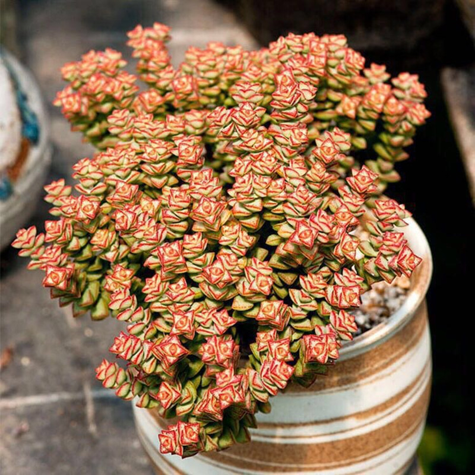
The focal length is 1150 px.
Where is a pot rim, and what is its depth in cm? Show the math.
Location: (407, 303)
Edge pixels: (349, 358), (427, 243)
Span in the image = √((427 − 349)² + (358 − 243)²) = 139 px
Actual span ≈ 6.3 cm
Depth = focal length × actual span / span in the image = 1150 × 6.3 / 139 = 52.1 cm
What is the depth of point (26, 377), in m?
0.699
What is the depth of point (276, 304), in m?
0.458
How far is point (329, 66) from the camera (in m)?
0.527
